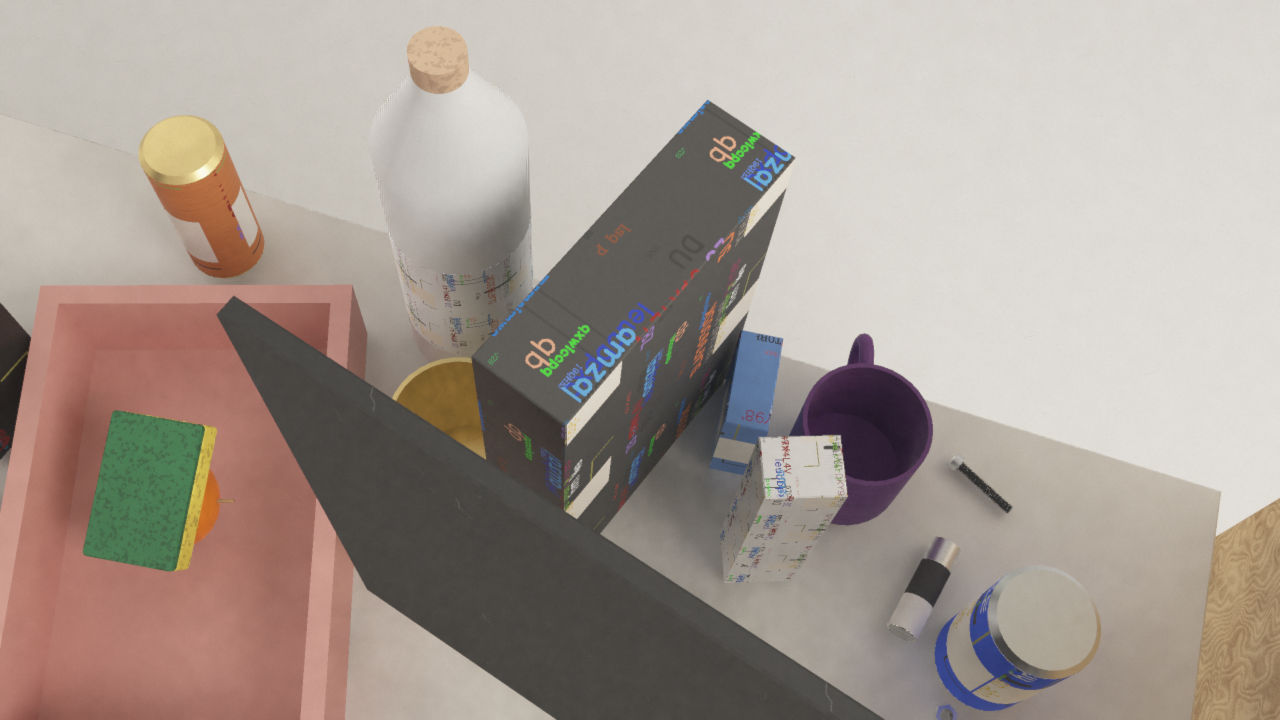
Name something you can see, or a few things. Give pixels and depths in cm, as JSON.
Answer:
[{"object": "battery", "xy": [924, 589], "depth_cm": 83.8}, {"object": "bottle", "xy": [454, 196], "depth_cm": 68.8}]

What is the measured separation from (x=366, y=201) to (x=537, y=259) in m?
0.24

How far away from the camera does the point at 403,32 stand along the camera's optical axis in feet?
5.96

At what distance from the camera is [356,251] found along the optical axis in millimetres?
939

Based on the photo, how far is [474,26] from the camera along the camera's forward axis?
1829mm

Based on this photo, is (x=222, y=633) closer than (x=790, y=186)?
Yes

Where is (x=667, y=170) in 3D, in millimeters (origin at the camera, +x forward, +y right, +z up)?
(651, 14, 96)

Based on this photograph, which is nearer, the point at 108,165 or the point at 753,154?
the point at 753,154

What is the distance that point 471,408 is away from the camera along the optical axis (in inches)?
34.05

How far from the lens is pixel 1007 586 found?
2.421 ft

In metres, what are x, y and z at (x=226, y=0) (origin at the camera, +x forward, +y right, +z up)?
(1.822, -0.589, 0.512)

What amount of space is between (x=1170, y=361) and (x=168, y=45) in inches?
56.21

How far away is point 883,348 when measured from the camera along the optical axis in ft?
5.44

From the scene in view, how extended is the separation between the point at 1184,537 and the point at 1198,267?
96.4 centimetres

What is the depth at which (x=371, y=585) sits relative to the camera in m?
0.67

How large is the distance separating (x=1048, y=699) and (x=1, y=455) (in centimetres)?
71.3

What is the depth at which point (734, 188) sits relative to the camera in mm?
649

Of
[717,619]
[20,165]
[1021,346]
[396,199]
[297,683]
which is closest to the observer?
[717,619]
